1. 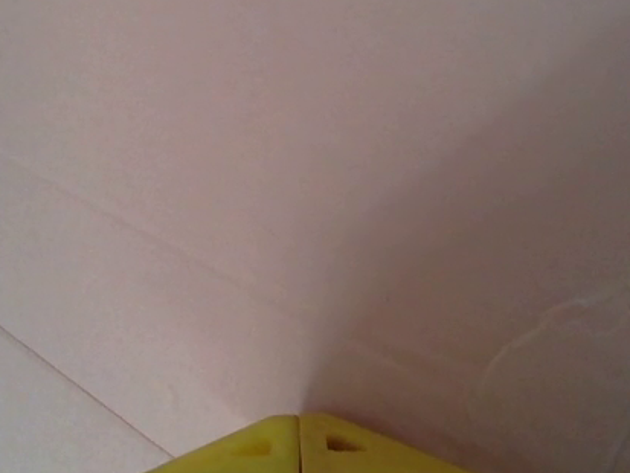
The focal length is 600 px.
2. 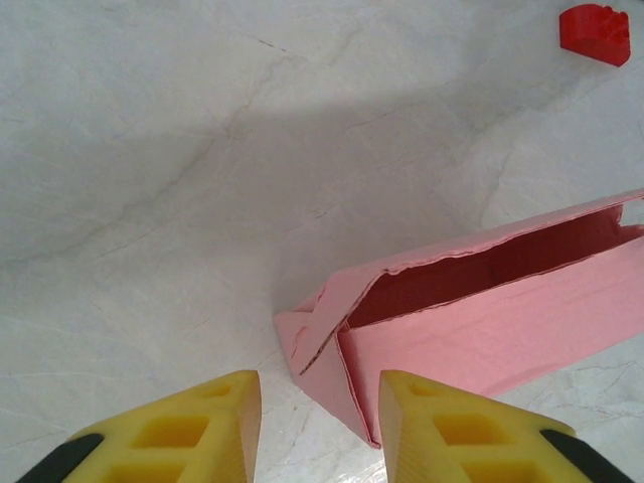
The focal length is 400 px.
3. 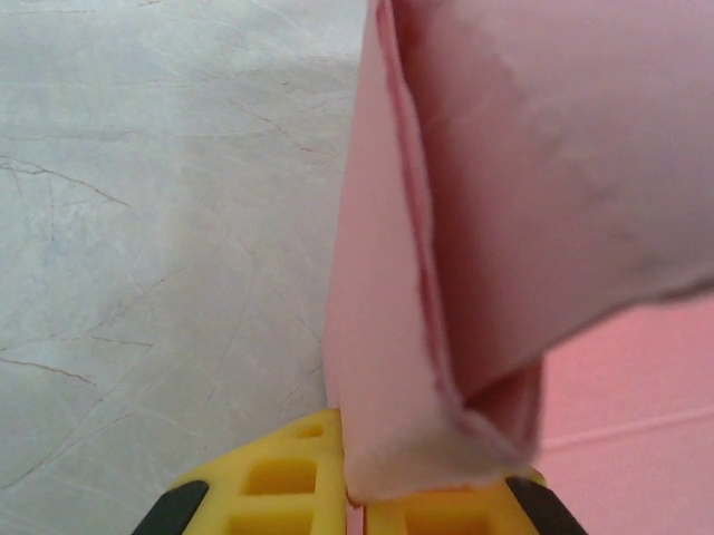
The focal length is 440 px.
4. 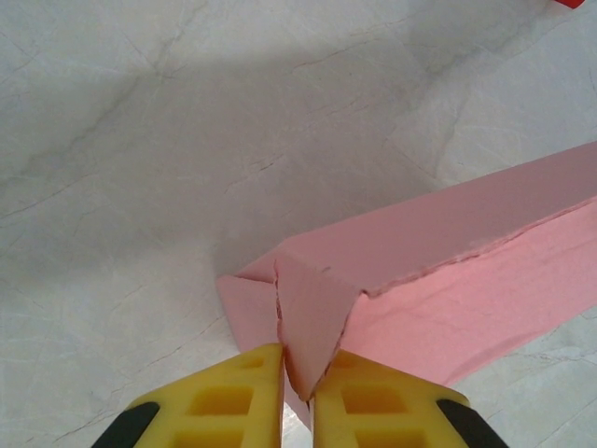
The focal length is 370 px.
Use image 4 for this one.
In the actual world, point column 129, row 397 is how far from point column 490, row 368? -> My estimate is 22.1cm.
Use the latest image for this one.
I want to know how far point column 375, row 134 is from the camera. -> 22.5cm or so.
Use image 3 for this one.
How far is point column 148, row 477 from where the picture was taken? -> Close to 11.2cm.
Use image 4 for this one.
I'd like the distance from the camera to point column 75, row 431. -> Its depth is about 15.8cm.
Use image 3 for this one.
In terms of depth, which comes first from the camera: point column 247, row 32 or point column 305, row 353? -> Point column 305, row 353, I think.
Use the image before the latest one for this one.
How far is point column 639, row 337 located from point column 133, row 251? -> 16.5cm
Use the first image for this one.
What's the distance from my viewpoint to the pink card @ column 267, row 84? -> Approximately 8.6cm.
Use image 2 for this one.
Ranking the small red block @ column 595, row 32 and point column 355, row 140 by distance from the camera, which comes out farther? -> The small red block @ column 595, row 32 lies farther out.
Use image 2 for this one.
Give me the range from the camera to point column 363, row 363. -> I'd estimate 12.5cm.
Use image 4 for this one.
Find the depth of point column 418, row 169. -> Roughly 23.4cm from the viewpoint.
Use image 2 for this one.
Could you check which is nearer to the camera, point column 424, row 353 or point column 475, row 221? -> Looks like point column 424, row 353.
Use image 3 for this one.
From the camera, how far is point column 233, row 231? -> Depth: 13.9cm.
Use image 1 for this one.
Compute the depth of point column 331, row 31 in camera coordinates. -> Roughly 7.9cm from the viewpoint.
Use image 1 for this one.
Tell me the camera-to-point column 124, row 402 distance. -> Its depth is about 12.1cm.
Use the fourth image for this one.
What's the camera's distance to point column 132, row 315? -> Approximately 17.0cm.
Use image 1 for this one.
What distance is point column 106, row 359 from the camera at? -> 12.1cm from the camera.
